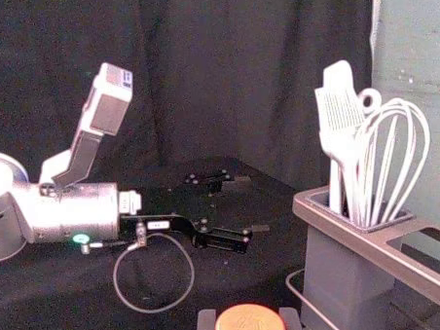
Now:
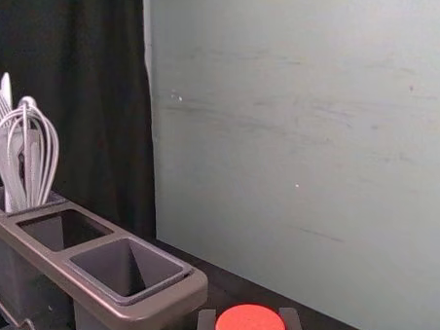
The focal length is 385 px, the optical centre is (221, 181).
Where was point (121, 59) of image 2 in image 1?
[344, 38]
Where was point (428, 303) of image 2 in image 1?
out of view
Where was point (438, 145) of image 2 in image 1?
out of view
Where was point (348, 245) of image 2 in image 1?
out of view
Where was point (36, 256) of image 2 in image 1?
out of view
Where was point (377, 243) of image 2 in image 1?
out of view
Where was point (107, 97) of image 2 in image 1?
hidden
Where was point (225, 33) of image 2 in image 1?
out of view
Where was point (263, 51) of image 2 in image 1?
out of view
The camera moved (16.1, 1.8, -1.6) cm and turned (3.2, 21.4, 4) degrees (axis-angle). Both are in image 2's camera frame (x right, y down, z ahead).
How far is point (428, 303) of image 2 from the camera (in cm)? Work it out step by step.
Match in image 1: out of view, so can't triangulate
Depth ~ 67.7 cm
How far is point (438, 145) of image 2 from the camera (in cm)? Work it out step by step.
Match in image 1: out of view, so can't triangulate
Depth ~ 60.9 cm
